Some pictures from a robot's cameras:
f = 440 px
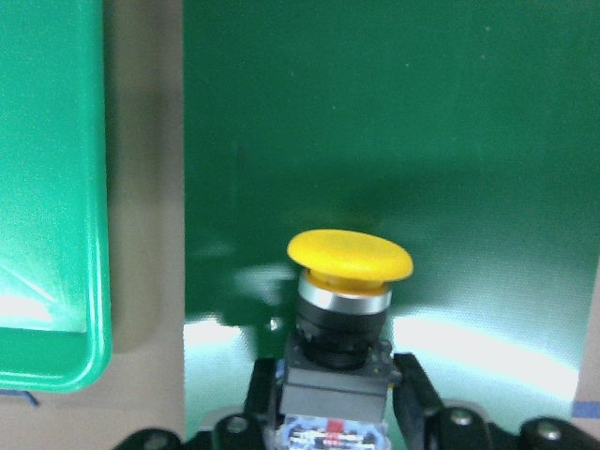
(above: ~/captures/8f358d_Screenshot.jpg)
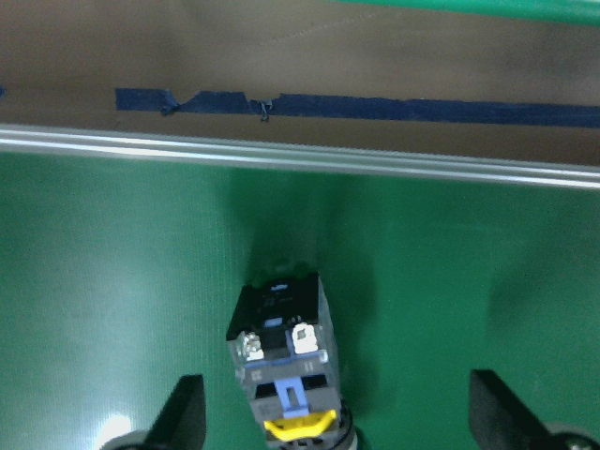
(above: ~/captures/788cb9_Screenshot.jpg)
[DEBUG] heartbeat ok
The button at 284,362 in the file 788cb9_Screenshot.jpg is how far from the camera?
about 14.0 centimeters
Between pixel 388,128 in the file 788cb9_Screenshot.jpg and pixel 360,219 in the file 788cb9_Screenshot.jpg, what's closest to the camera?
pixel 360,219 in the file 788cb9_Screenshot.jpg
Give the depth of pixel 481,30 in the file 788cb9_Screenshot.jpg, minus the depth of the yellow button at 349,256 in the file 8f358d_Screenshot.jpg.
5.4 centimeters
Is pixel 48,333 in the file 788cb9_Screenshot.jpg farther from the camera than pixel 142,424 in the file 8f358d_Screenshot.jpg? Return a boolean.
false
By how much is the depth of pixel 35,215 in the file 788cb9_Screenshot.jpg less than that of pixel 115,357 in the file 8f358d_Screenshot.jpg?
9.6 centimeters
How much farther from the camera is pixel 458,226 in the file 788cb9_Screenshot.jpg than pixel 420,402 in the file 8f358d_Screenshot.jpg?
2.8 centimeters
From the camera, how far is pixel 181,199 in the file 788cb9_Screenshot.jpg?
about 14.6 centimeters
